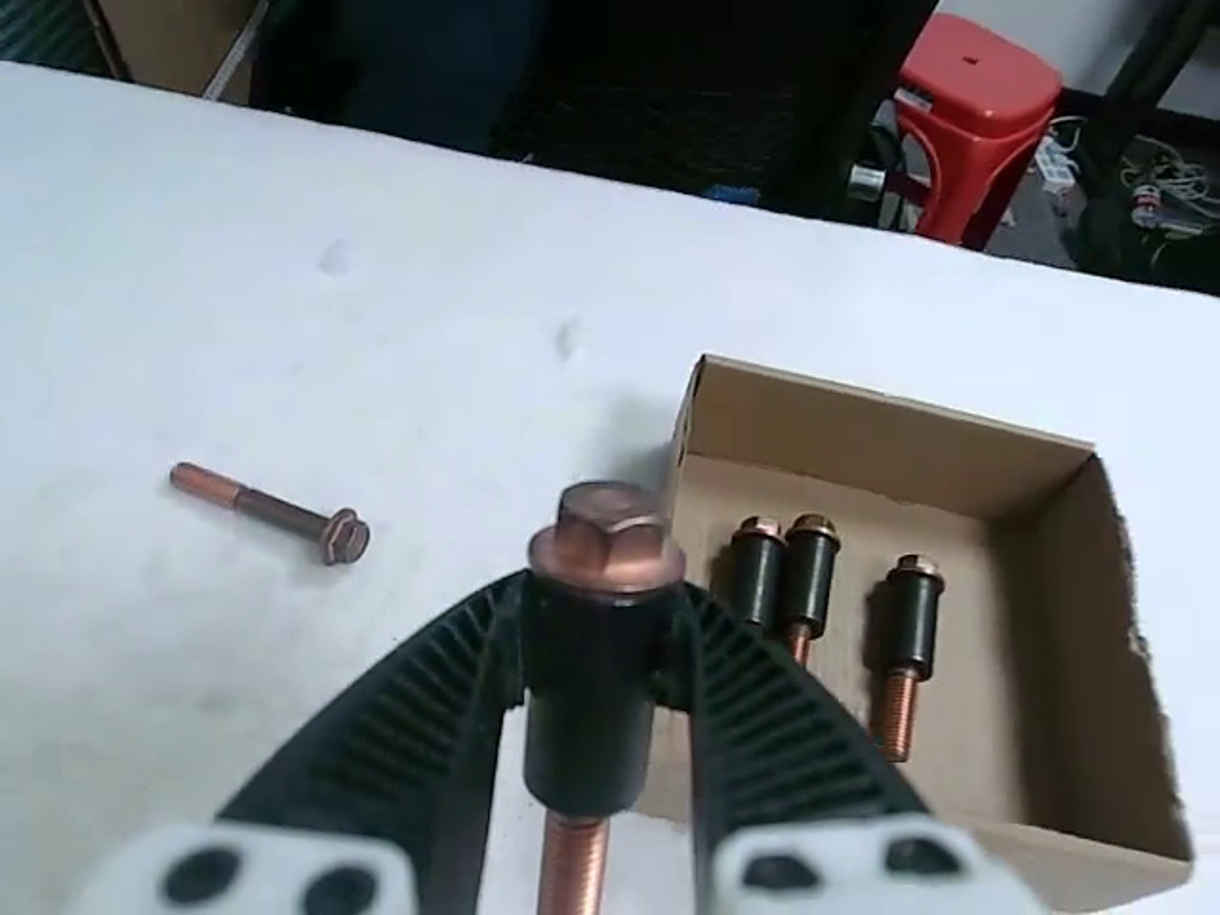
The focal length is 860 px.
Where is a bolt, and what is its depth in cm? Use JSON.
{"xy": [340, 534], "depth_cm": 27.2}
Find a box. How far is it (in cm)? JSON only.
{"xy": [1039, 752], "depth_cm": 27.6}
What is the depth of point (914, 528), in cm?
32.1
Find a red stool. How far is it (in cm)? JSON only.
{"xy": [976, 96], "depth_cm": 102.4}
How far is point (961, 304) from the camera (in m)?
0.41
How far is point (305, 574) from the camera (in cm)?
27.7
